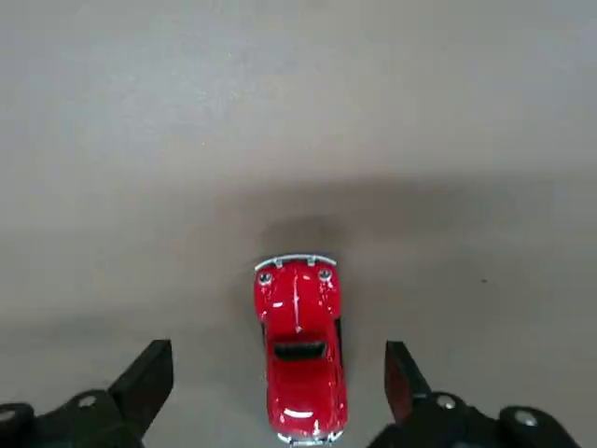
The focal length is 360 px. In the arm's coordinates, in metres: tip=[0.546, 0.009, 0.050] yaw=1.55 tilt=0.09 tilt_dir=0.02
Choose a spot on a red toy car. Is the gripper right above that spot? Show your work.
Red toy car: pixel (298, 345)
Going straight down, the gripper lands at: (283, 321)
Gap right in the picture ≈ 0.007 m
Gap up in the picture ≈ -0.010 m
Picture right, in the arm's axes = (cos(yaw), sin(yaw)) = (cos(1.55), sin(1.55)) = (0.021, 1.000)
Picture up, in the arm's axes = (-sin(yaw), cos(yaw)) = (-1.000, 0.021)
Move = gap right × picture right + gap up × picture up = 0.007 × (0.021, 1.000) + (-0.010) × (-1.000, 0.021) = (0.010, 0.007) m
Goal = tip + move = (0.546, 0.009) + (0.010, 0.007) = (0.556, 0.016) m
Distance to move = √(0.010² + 0.007²) = 0.012 m
Lined up (within 0.02 m)? 0.012 < 0.02, so yes
